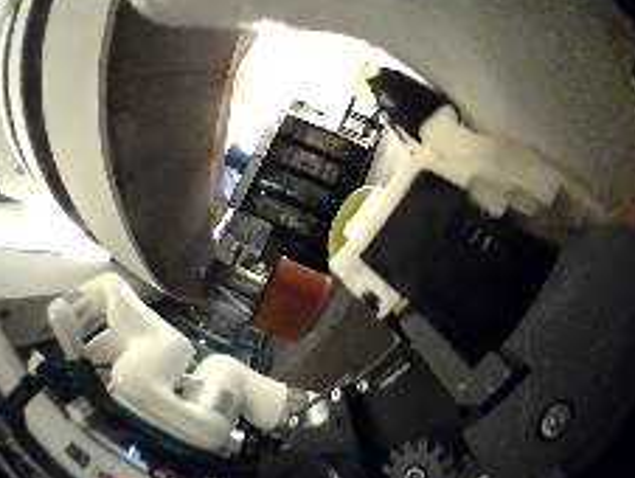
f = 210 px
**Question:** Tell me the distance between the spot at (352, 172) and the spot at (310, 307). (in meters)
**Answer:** Somewhere around 2.33 m.

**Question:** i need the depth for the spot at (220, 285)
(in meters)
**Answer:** Roughly 5.22 m.

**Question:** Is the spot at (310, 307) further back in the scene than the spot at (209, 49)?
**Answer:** yep

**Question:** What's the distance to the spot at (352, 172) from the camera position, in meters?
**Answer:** It's about 3.63 m away.

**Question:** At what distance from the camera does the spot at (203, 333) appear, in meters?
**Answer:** Roughly 4.40 m.

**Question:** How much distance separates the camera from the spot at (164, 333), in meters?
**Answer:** Close to 0.30 m.

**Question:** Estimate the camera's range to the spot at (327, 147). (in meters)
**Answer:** Roughly 3.52 m.

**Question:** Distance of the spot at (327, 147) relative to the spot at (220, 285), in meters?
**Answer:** About 4.26 m apart.

